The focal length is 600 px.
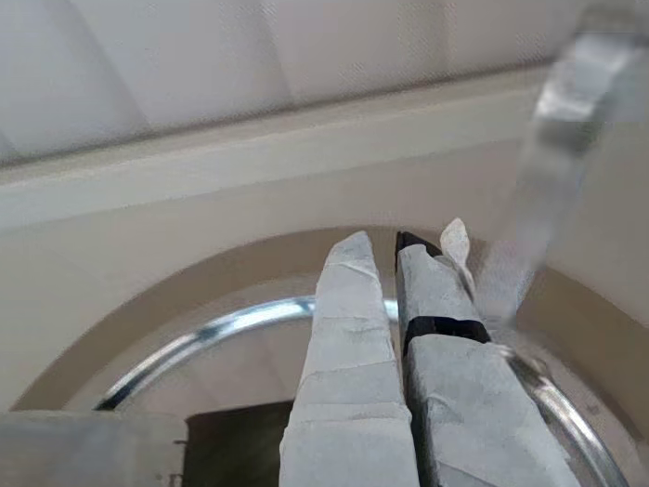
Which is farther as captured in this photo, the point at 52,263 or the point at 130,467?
the point at 52,263

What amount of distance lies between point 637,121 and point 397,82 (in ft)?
0.37

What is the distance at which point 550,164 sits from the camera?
0.890 ft

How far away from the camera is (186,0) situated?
0.26 metres

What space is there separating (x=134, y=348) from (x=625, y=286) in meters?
0.20

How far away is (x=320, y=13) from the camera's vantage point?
0.26 meters

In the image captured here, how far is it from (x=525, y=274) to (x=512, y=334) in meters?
0.03

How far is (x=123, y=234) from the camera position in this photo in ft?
0.98

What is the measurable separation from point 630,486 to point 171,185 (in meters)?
0.24

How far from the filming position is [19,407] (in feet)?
0.82

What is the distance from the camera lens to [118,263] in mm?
290

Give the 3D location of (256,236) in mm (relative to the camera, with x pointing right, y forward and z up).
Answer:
(-32, 283, 3)

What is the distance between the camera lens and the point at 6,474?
206 millimetres

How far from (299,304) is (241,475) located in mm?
73

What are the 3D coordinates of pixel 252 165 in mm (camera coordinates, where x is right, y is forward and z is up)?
(-35, 294, 37)

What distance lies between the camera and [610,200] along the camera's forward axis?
0.833ft

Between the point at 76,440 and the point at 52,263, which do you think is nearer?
the point at 76,440

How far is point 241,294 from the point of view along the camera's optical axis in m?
0.26

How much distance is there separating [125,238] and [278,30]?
0.404 ft

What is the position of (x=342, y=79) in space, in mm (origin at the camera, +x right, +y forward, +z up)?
(9, 285, 76)

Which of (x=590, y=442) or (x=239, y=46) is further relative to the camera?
(x=239, y=46)
